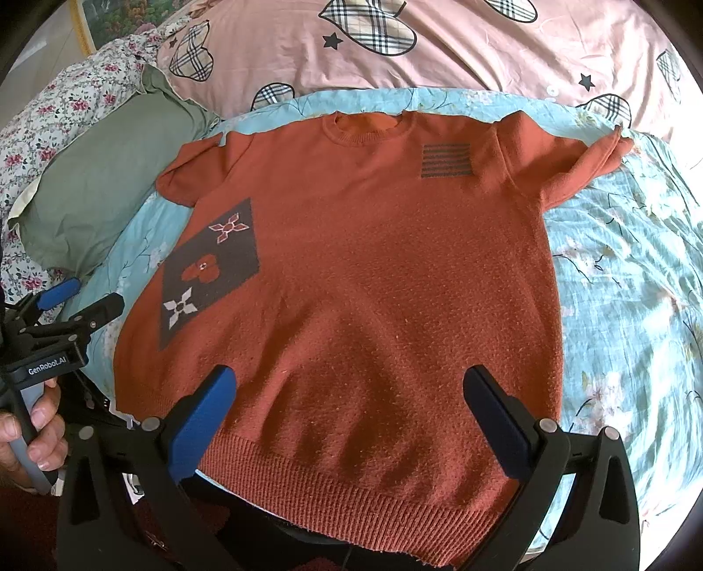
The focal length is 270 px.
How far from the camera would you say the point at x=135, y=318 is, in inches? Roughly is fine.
11 in

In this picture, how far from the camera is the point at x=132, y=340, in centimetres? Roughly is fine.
26 cm

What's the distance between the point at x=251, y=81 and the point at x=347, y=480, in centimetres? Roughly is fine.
78 cm

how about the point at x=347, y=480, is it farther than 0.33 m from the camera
no

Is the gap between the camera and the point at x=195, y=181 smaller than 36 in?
yes

